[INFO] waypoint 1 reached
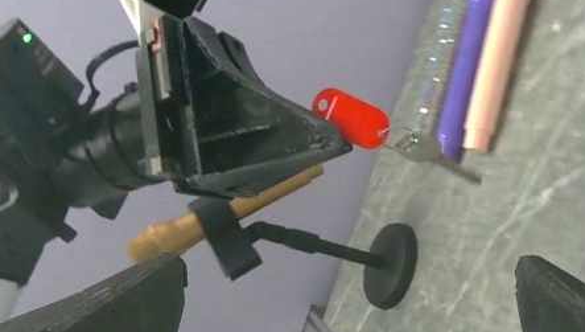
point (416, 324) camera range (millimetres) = 627
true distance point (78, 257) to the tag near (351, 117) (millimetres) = 631
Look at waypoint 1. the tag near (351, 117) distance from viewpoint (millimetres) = 296
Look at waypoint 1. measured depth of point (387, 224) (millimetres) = 736
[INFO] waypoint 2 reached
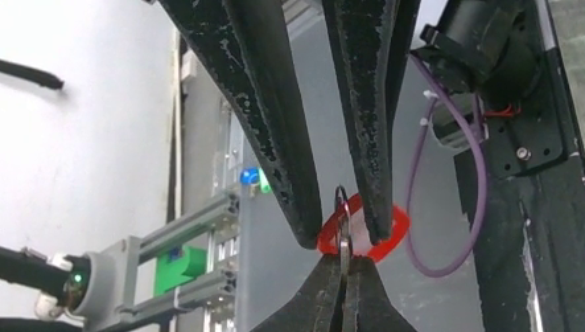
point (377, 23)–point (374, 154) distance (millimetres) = 28
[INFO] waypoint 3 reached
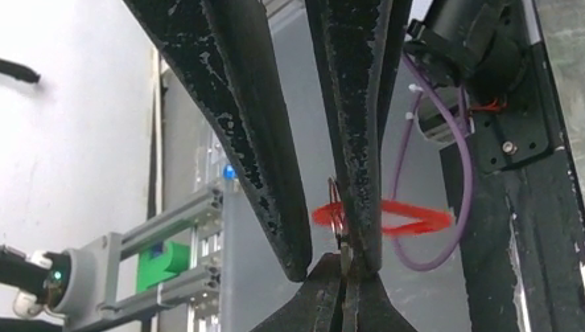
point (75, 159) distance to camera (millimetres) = 2644
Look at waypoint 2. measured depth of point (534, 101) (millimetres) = 517
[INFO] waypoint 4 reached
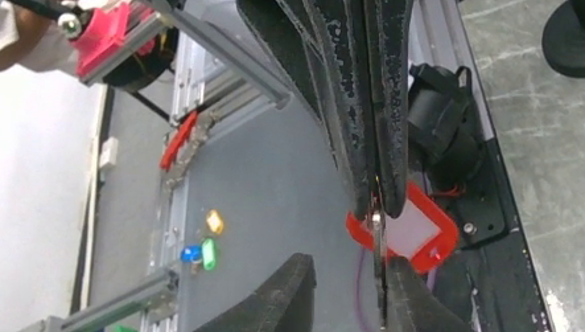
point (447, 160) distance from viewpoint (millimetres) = 569
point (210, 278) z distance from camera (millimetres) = 820
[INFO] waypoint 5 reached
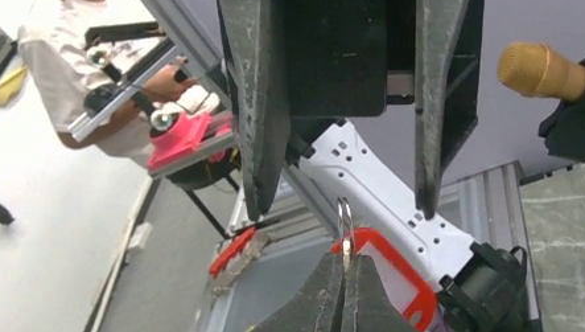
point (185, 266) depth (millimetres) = 2674
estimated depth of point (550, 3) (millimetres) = 668
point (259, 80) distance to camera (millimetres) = 173
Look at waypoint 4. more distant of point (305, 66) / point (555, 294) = point (555, 294)
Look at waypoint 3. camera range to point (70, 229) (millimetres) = 2498
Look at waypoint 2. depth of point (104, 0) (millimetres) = 3075
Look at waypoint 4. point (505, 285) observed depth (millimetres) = 519
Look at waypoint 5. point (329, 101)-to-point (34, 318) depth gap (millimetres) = 2367
